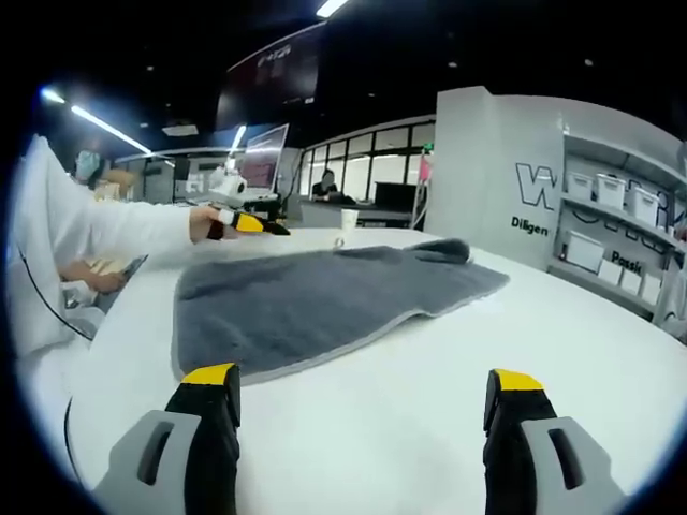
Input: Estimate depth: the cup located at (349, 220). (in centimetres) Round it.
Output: Maybe 90 centimetres.
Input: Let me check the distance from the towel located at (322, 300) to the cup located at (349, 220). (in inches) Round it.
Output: Straight line: 25 inches.
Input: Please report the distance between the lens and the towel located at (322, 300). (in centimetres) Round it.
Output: Somewhere near 30 centimetres.
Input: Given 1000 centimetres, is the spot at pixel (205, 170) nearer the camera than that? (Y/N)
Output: Y.
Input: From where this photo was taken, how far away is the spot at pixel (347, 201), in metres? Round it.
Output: Roughly 3.00 metres from the viewpoint.
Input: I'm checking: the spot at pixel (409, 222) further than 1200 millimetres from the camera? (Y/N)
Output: Y.
